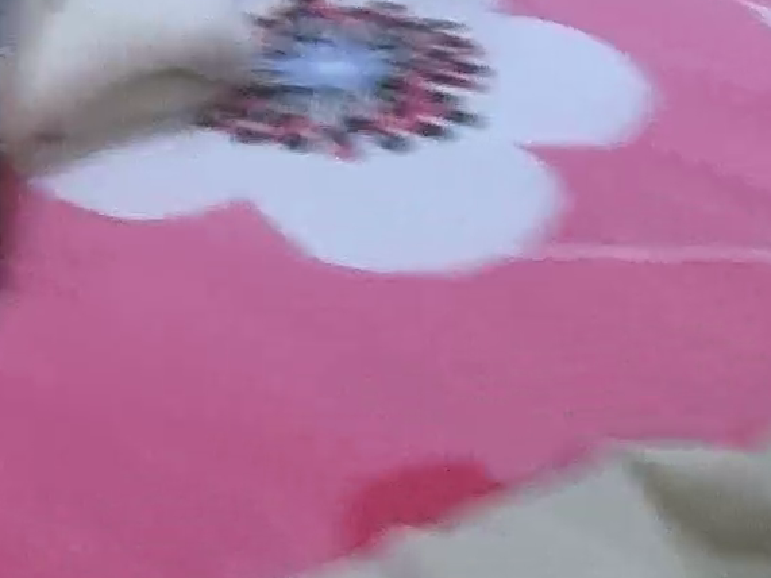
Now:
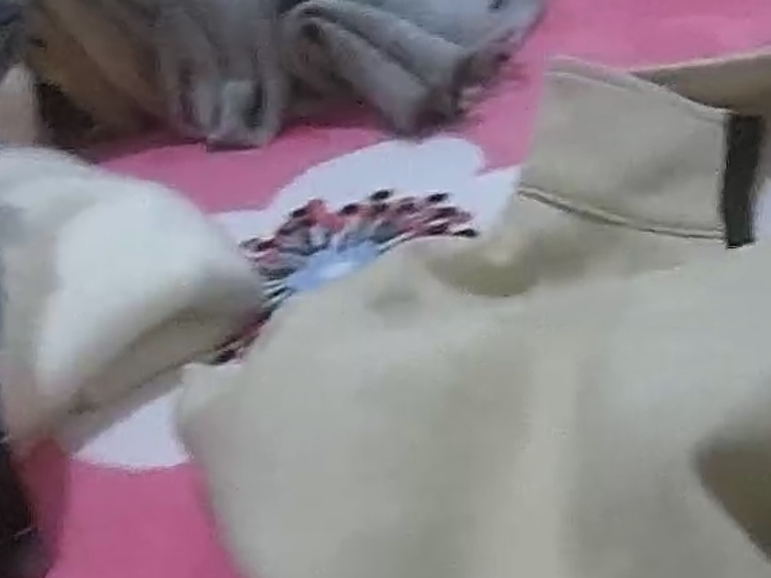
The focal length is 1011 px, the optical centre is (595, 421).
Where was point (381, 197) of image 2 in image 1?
[390, 9]
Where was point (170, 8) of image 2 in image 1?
out of view
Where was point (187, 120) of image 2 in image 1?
out of view
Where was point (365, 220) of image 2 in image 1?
[370, 26]
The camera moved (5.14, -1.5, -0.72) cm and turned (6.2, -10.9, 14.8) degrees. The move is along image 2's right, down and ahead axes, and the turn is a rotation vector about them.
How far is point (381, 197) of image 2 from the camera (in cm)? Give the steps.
Match in image 1: (390, 9)
Lens distortion: too large to triangulate
Depth by eye: about 46.3 cm
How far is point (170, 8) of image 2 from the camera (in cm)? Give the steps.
Match in image 1: out of view, so can't triangulate
Depth by eye: about 48.7 cm
